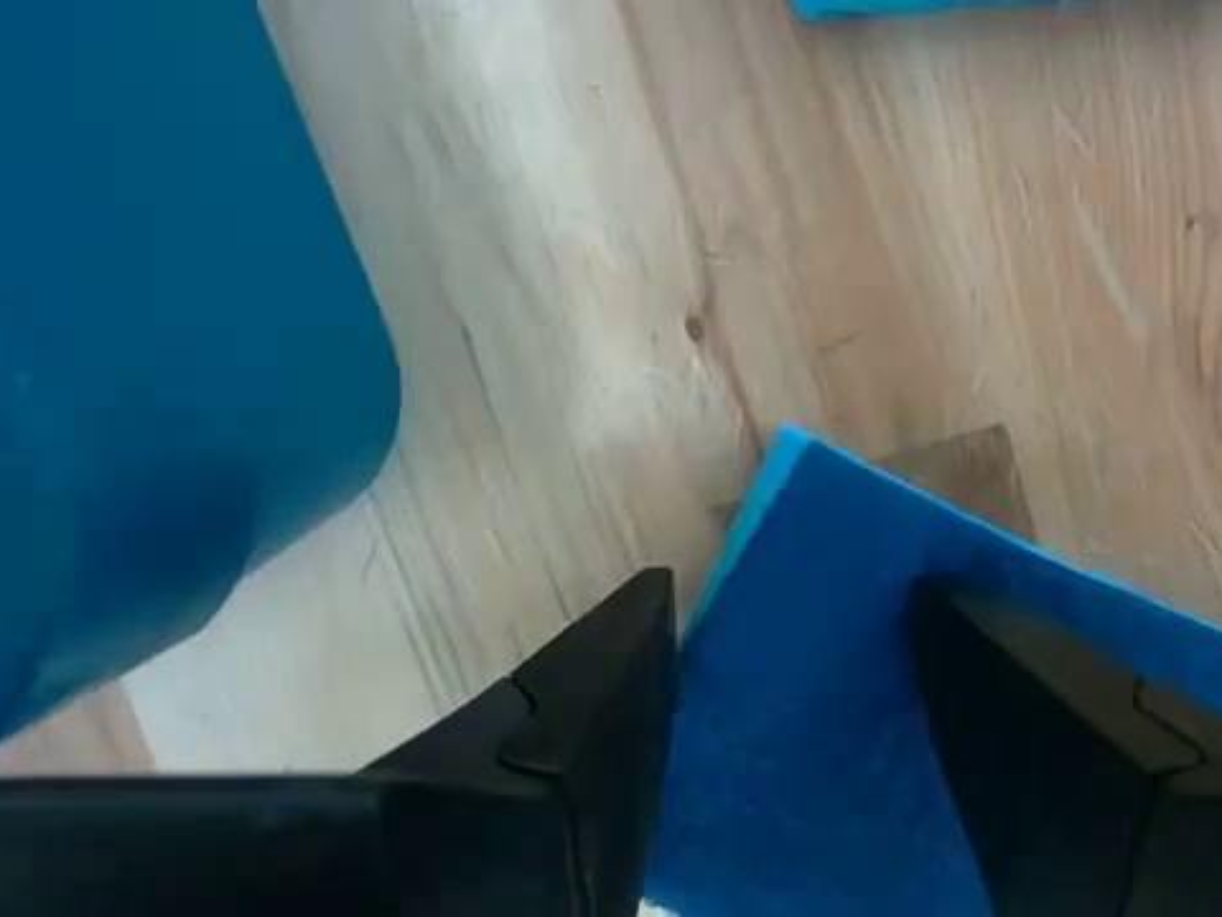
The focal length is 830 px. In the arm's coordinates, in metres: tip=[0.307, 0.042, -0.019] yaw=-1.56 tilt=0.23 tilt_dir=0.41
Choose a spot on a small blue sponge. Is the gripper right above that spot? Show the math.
Small blue sponge: pixel (826, 551)
Spot straight below the gripper: (807, 610)
Gap right in the picture ~ 0.002 m
Gap up in the picture ~ 0.010 m
Picture right, in the arm's axes = (cos(yaw), sin(yaw)) = (cos(-1.56), sin(-1.56)) = (0.011, -1.000)
Picture up, in the arm's axes = (-sin(yaw), cos(yaw)) = (1.000, 0.011)
Move = gap right * picture right + gap up * picture up = 0.002 * (0.011, -1.000) + 0.010 * (1.000, 0.011) = (0.010, -0.002) m
New position = tip + move = (0.307, 0.042) + (0.010, -0.002) = (0.317, 0.040) m
Length of the move = sqrt(0.010**2 + (-0.002)**2) = 0.010 m
Lined up (within 0.02 m)? 0.010 < 0.02, so yes
